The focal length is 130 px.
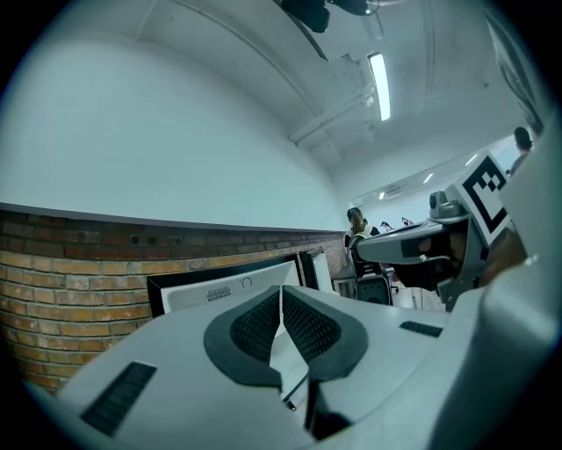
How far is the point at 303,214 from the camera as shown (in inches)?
51.17

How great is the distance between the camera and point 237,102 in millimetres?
987

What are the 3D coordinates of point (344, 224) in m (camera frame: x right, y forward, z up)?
(1.463, 2.860, -0.048)

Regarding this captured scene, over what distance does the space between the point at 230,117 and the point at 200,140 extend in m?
0.449

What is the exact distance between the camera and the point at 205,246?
617mm

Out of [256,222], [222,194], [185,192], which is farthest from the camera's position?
[256,222]

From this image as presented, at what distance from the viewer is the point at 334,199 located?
267.0cm

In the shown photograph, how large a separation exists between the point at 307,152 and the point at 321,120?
75.5 centimetres

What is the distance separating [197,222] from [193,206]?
0.230 ft

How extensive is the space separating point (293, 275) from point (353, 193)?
306.3cm

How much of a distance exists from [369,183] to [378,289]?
8.104ft

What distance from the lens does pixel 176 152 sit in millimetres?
486

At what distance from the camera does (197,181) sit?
54.5cm

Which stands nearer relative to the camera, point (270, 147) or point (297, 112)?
point (270, 147)

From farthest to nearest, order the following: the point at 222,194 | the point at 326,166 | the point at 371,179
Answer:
the point at 326,166, the point at 371,179, the point at 222,194

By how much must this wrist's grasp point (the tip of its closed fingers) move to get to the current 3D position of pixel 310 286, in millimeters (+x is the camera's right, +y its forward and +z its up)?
(91, 300, -161)

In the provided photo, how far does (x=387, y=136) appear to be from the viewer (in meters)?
2.280

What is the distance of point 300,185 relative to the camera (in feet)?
4.857

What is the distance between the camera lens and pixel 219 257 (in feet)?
2.166

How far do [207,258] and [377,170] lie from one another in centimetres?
347.5

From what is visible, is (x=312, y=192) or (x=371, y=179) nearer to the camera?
(x=312, y=192)

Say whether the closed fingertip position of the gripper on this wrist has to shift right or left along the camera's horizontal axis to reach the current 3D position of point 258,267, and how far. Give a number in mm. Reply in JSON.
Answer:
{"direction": "left", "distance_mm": 63}

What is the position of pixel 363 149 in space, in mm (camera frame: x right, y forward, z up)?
(1976, 2652, 1743)

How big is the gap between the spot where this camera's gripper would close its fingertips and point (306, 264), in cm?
33.6

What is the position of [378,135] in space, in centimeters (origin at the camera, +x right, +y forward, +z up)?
(232.2, 240.9, 207.0)

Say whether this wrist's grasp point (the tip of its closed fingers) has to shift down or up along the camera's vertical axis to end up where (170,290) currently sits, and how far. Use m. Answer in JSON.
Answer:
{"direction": "down", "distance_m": 0.059}
